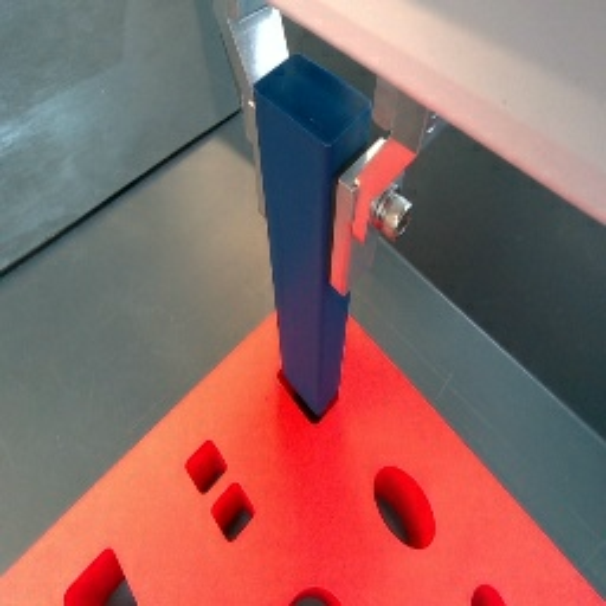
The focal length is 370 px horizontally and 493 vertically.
Query: Which is the far one, point (x=192, y=585) or point (x=282, y=129)?
Result: Point (x=192, y=585).
Query: Would point (x=349, y=368) be farther from the viewpoint than point (x=524, y=346)? Write 1 for yes and 0 for no.
Result: 0
Query: What's the as-the-crow-flies distance from point (x=524, y=346) to point (x=36, y=368)? Report lengths in mm. A rough figure will do.
Result: 386 mm.
